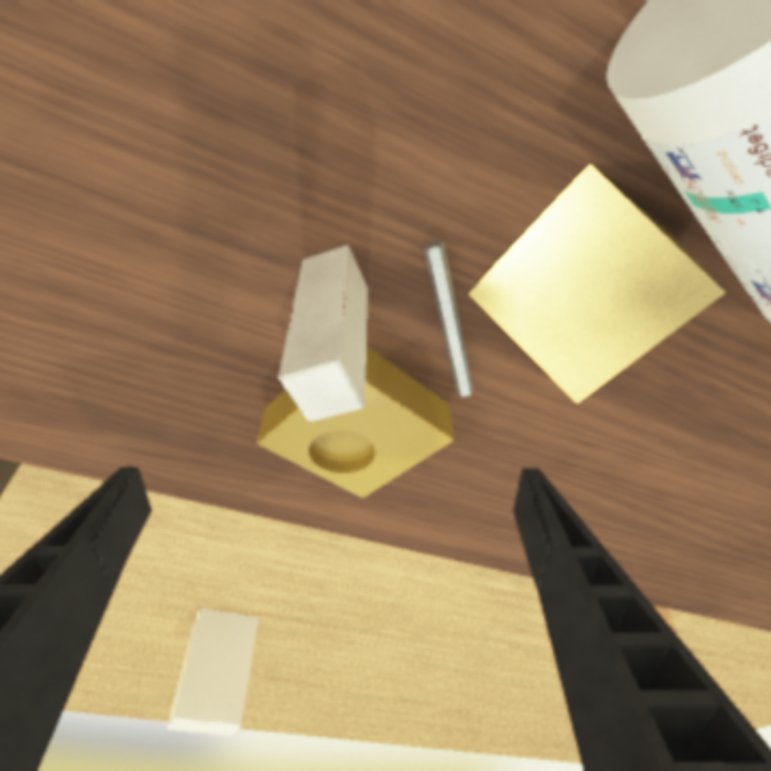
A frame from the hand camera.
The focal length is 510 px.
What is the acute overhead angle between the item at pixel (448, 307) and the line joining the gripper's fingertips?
74°.
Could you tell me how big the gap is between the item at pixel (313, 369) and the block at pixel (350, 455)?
2 cm.
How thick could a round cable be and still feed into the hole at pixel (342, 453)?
3 cm.
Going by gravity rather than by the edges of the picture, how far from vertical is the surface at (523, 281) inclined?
55°.
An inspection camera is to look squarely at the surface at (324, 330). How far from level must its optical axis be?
0°.
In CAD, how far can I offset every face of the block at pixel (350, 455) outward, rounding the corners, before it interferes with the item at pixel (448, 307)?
1 cm.
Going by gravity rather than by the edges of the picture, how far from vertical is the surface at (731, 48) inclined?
0°.
